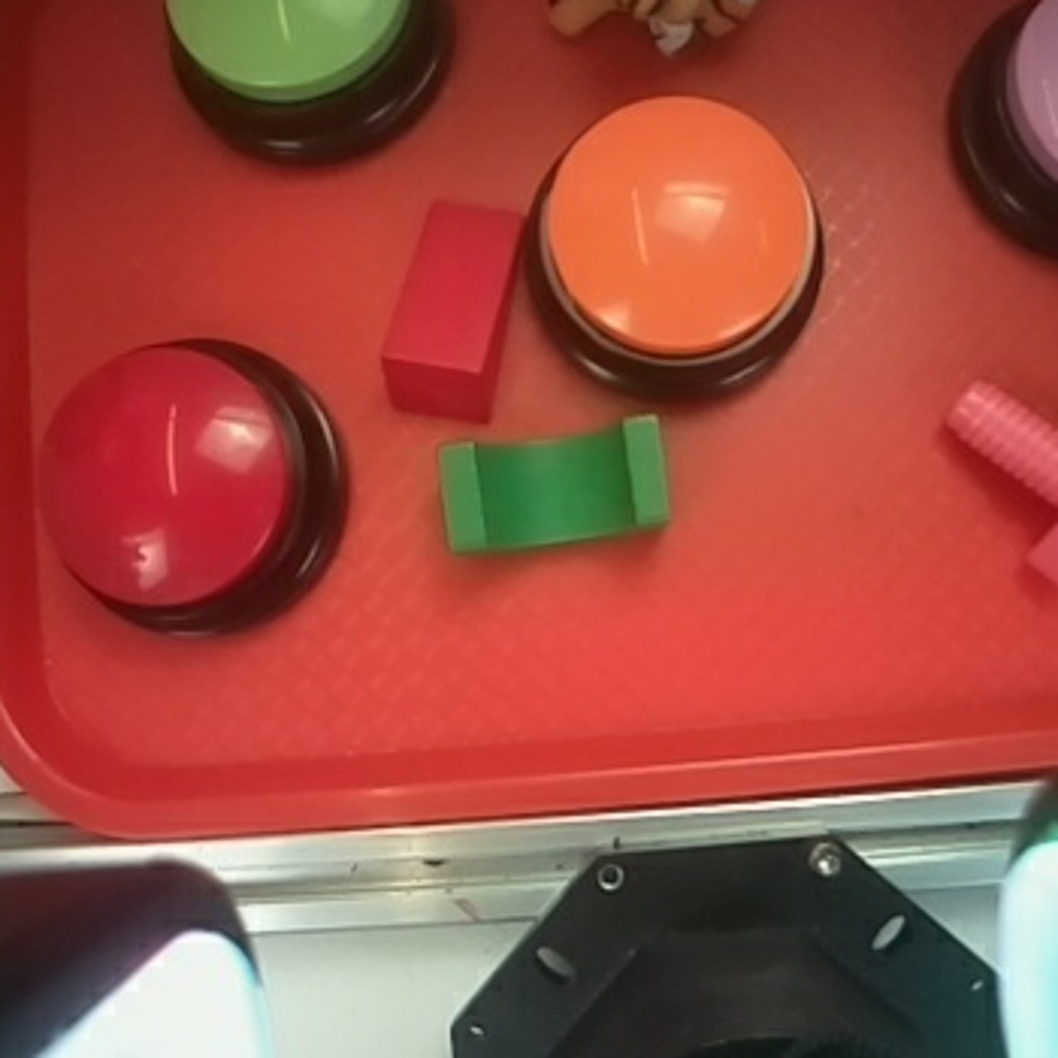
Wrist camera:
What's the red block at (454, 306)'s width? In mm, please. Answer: 31 mm.
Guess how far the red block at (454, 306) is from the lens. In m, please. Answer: 0.29 m.
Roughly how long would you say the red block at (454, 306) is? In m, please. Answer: 0.06 m.
